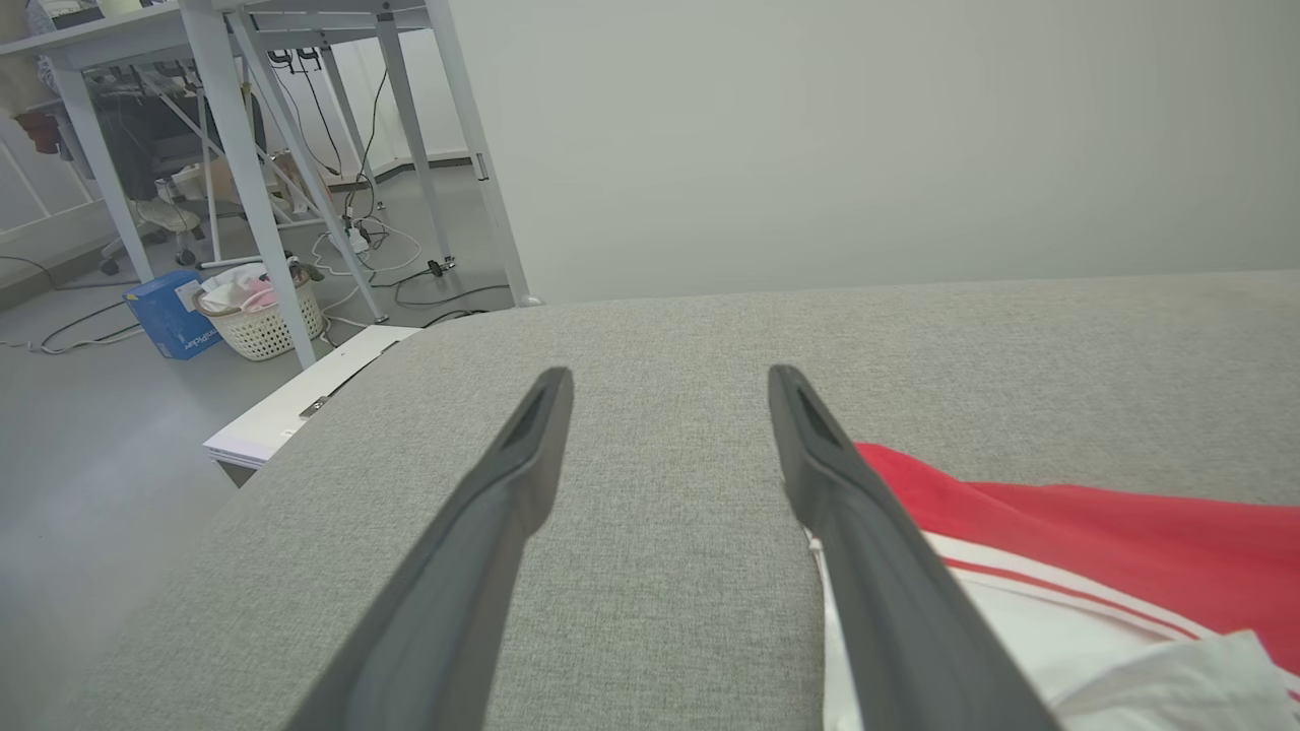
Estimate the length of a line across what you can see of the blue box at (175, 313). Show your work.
True span ≈ 22.8 cm
Opposite edges: (157, 277), (195, 354)
Span in the image = √((195 − 157)² + (354 − 277)²) = 86 px
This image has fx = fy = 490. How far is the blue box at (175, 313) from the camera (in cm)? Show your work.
Depth = focal length × true span / span in the image = 490 × 22.8 / 86 = 129.9 cm
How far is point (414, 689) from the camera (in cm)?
5.2
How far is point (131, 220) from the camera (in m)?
1.283
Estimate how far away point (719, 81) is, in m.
0.549
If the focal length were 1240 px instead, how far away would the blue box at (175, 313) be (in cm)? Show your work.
Depth = focal length × true span / span in the image = 1240 × 22.8 / 86 = 328.7 cm
